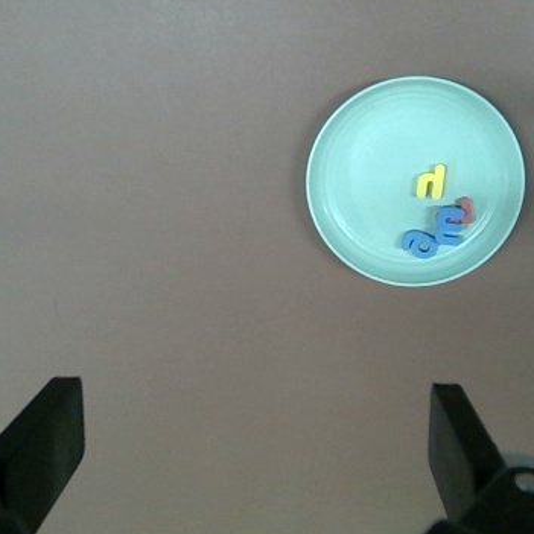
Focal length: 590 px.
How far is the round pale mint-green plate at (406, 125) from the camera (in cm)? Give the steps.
Physical size ≈ 19.9 cm
Edge pixels: (306, 181), (524, 181)
Size in pixels = 524 - 306 = 218 px
Depth = focal length * physical size / size in pixels = 590 * 19.9 / 218 = 53.9 cm
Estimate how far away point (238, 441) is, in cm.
65.9
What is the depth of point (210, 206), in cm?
60.0
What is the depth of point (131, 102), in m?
0.585
